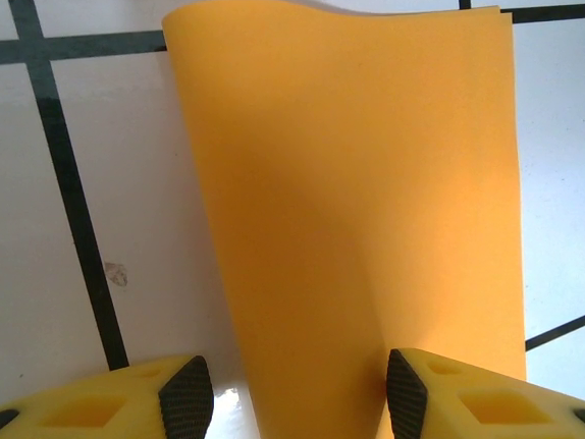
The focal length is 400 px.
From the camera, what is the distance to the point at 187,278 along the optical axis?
0.087 metres

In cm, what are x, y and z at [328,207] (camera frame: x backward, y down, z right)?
(-9.5, -0.3, 0.8)

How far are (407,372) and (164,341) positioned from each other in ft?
0.169

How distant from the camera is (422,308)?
0.360ft

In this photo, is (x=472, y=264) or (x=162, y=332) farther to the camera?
(x=472, y=264)

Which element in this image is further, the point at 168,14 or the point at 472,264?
the point at 472,264

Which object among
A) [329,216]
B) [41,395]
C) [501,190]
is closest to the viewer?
[41,395]

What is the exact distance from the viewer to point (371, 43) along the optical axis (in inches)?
3.69

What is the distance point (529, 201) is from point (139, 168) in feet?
0.362

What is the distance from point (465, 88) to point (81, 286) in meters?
0.104

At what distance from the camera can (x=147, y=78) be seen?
79mm

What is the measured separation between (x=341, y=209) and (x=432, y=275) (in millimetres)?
34

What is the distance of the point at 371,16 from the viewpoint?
0.094m

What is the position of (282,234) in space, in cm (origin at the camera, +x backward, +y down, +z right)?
(-9.1, 0.3, -0.2)

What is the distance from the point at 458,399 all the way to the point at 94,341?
0.071 m

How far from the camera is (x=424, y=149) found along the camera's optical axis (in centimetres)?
10.3

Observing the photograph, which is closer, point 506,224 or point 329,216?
point 329,216

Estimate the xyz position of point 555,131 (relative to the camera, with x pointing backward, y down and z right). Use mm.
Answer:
(-122, -26, 80)

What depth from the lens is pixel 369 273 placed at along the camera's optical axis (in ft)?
0.334

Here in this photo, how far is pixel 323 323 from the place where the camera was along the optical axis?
0.322 feet

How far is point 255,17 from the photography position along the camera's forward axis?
82 millimetres

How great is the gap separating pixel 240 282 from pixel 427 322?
5.5 centimetres

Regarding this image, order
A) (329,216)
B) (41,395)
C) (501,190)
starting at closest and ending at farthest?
(41,395), (329,216), (501,190)
